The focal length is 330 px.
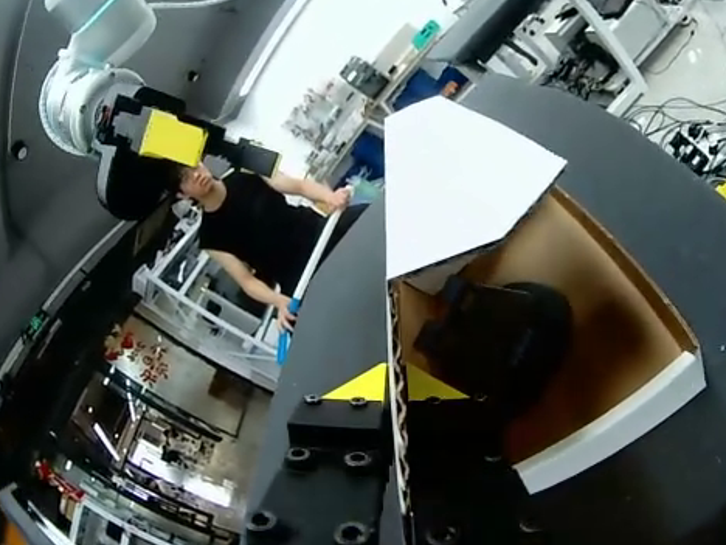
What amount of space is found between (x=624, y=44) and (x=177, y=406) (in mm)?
5631

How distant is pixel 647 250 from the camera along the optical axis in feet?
0.380

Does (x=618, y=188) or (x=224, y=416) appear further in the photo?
(x=224, y=416)

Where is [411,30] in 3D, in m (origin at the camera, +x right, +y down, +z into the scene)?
(0.570, -3.218, 3.467)

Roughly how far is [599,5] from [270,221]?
6.363 feet

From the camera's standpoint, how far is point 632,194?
13.6cm

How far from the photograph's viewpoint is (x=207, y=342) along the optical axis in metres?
3.084

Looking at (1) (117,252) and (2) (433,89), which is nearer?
(1) (117,252)

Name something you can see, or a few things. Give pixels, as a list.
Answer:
- phone stand (498, 333)
- lid (459, 179)

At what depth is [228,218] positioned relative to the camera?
1.255 meters

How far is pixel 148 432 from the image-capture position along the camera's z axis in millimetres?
3942

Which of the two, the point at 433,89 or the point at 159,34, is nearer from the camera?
the point at 159,34

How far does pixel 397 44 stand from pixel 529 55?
3494 millimetres

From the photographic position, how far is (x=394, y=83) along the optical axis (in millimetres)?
3754

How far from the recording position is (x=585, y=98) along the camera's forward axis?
3.972 feet

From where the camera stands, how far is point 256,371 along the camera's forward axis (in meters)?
3.252

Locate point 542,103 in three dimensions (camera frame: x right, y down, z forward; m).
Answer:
(0.184, -0.176, 0.272)

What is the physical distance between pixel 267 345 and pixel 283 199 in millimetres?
1953
